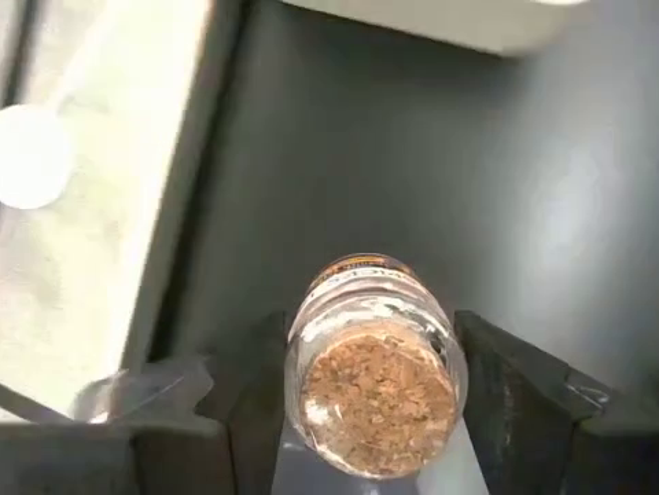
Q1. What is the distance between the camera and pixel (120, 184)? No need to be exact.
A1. 309 mm.

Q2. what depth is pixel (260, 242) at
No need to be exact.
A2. 290 mm.

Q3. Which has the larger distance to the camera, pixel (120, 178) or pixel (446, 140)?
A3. Pixel (120, 178).

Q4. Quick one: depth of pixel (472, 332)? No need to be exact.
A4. 90 mm.

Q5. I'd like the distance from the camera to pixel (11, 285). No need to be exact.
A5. 340 mm.

